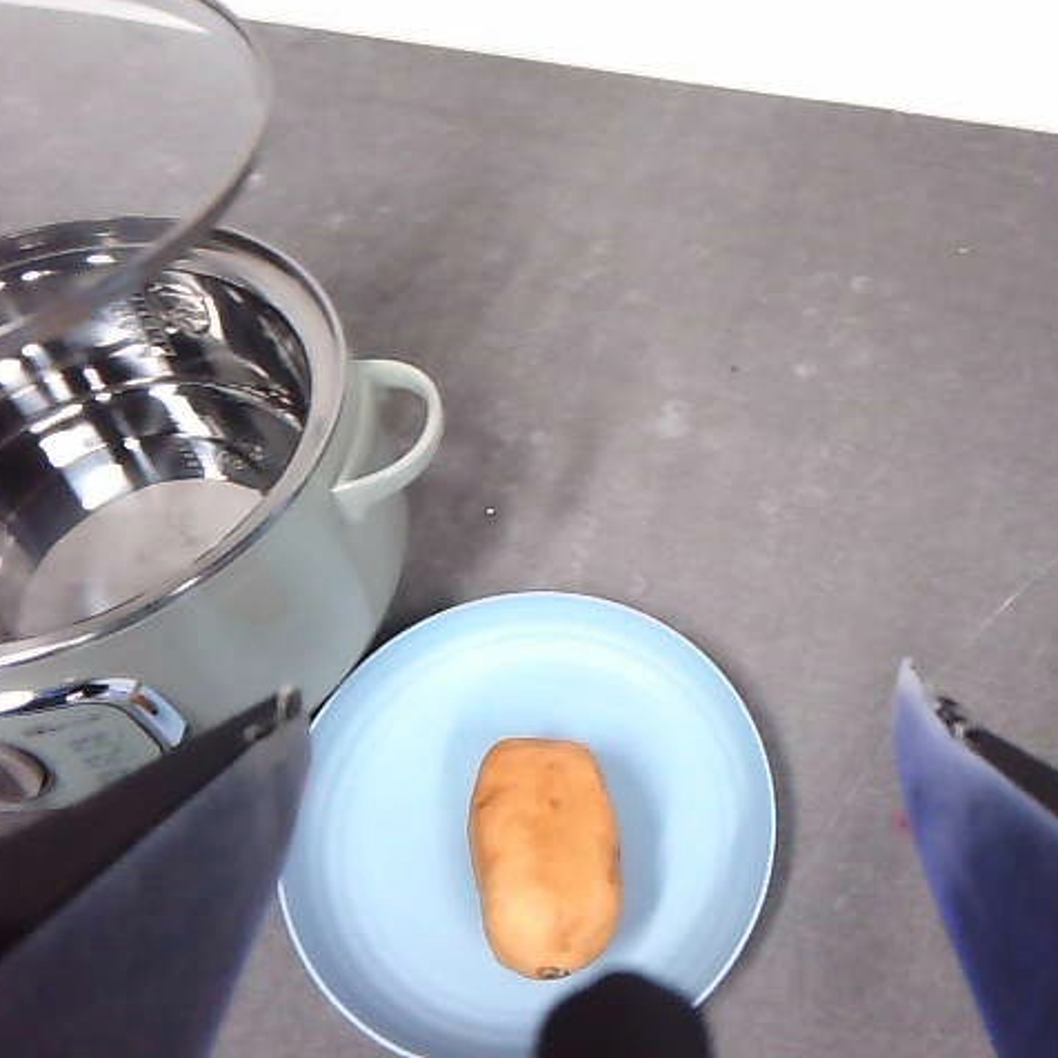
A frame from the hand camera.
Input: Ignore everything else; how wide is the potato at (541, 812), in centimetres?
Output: Around 5.3 cm, I'd say.
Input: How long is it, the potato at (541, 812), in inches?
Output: Estimated 3.3 in.
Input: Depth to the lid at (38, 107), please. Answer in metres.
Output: Close to 0.766 m.
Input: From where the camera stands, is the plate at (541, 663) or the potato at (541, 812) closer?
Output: The potato is closer.
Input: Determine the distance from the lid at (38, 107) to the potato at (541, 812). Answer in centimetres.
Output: Looks like 71.0 cm.
